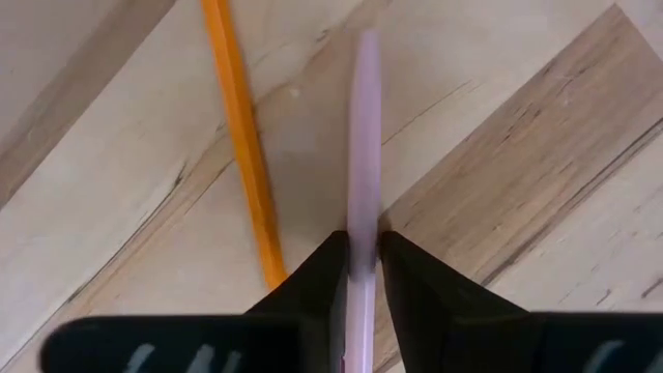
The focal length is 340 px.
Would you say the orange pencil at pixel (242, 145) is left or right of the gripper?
left

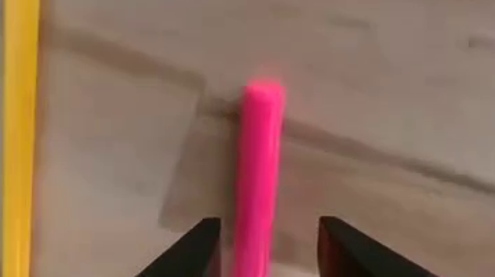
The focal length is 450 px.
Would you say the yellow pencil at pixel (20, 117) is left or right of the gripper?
left

